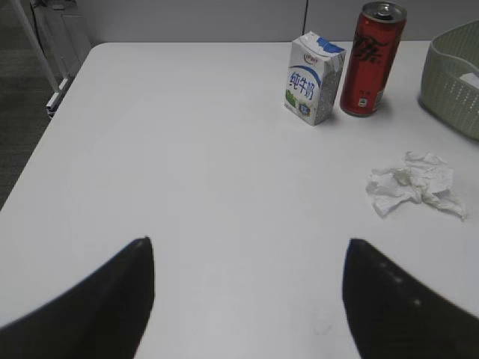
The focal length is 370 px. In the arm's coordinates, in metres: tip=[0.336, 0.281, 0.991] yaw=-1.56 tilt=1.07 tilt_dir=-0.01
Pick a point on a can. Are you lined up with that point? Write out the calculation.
Can: pixel (372, 57)
Going straight down, the gripper lands: below the image
Offset right in the image ≈ 0.164 m
Offset up in the image ≈ 0.357 m
Image right, in the arm's axes = (cos(yaw), sin(yaw)) = (cos(-1.56), sin(-1.56)) = (0.011, -1.000)
Image up, in the arm's axes = (-sin(yaw), cos(yaw)) = (1.000, 0.011)
Move = offset right × image right + offset up × image up = 0.164 × (0.011, -1.000) + 0.357 × (1.000, 0.011) = (0.359, -0.160) m
New position = tip + move = (0.336, 0.281) + (0.359, -0.160) = (0.695, 0.121) m
Distance to move = √(0.359² + (-0.160)²) = 0.393 m
Lined up (within 0.02 m)? 0.393 ≥ 0.02, so no
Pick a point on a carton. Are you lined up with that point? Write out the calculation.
Carton: pixel (313, 78)
Going straight down, the gripper lands: below the image
Offset right in the image ≈ 0.095 m
Offset up in the image ≈ 0.351 m
Image right, in the arm's axes = (cos(yaw), sin(yaw)) = (cos(-1.56), sin(-1.56)) = (0.011, -1.000)
Image up, in the arm's axes = (-sin(yaw), cos(yaw)) = (1.000, 0.011)
Move = offset right × image right + offset up × image up = 0.095 × (0.011, -1.000) + 0.351 × (1.000, 0.011) = (0.352, -0.091) m
New position = tip + move = (0.336, 0.281) + (0.352, -0.091) = (0.688, 0.190) m
Distance to move = √(0.352² + (-0.091)²) = 0.364 m
Lined up (within 0.02 m)? 0.364 ≥ 0.02, so no
